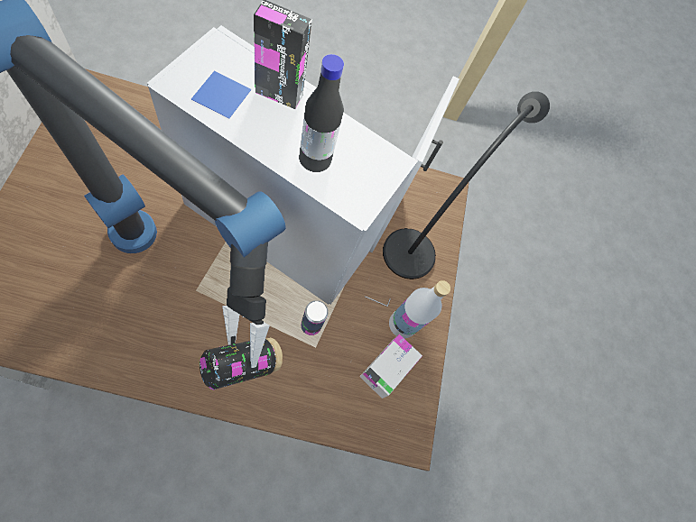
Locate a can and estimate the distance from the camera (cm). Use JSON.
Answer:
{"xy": [314, 317], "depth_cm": 108.0}

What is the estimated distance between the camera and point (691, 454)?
206.7cm

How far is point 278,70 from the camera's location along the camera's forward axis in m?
0.821

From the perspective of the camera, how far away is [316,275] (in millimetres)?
1121

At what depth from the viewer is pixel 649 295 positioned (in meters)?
2.333

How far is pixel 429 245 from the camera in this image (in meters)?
1.330

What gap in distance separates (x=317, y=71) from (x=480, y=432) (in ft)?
6.262

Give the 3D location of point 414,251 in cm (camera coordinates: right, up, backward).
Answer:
(18.3, 2.5, -131.5)

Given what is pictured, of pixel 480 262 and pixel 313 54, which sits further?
pixel 313 54

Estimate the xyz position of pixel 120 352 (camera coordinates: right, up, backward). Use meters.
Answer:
(-0.528, -0.212, -1.111)

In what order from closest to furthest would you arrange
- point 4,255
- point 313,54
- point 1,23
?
1. point 1,23
2. point 4,255
3. point 313,54

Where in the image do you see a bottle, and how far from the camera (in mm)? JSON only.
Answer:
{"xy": [418, 310], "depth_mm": 1056}

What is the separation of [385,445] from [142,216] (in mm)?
822

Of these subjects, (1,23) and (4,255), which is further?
(4,255)

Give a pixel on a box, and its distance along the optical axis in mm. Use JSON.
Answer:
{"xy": [280, 53], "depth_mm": 785}

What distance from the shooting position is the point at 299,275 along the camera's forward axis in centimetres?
119.0

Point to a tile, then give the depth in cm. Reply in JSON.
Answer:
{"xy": [221, 94], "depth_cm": 87.9}

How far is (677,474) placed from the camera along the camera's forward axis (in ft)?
6.643

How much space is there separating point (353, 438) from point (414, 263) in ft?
1.566

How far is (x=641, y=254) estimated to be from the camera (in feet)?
7.921

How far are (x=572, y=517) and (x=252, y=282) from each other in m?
1.770
